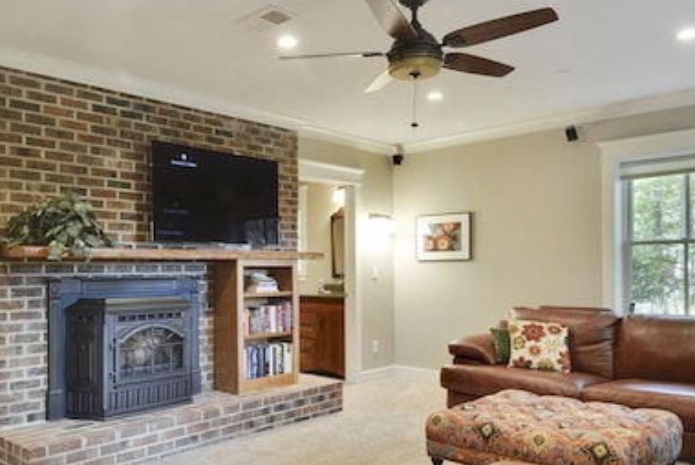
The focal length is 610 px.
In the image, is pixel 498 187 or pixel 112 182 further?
pixel 498 187

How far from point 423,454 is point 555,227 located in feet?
8.81

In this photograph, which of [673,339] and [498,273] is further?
[498,273]

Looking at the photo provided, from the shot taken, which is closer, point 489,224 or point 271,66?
point 271,66

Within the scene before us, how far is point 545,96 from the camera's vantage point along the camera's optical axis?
4.92 m

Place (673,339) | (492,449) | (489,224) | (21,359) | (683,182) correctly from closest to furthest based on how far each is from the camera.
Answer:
(492,449) → (21,359) → (673,339) → (683,182) → (489,224)

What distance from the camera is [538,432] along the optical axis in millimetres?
2714

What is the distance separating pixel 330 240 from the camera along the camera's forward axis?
7134 millimetres

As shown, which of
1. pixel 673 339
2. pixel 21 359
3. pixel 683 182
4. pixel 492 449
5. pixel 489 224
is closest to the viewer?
pixel 492 449

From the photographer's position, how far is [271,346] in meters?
4.72

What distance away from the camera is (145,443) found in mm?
3545

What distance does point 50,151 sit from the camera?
368 cm

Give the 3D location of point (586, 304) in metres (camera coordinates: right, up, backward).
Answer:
(2.00, -0.62, -5.40)

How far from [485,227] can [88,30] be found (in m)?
4.03

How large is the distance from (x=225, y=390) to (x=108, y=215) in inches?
61.0

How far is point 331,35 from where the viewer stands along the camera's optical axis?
3459 millimetres

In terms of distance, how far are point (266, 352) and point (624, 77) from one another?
3.23 meters

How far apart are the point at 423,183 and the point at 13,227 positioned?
164 inches

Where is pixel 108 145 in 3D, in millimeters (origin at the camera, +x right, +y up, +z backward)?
(-1617, 586, -4008)

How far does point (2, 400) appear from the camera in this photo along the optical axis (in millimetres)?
3363

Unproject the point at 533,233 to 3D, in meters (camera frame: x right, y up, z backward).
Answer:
(1.66, -0.02, -5.75)

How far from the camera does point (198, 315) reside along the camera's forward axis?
4489 millimetres

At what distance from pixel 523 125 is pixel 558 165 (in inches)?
19.1
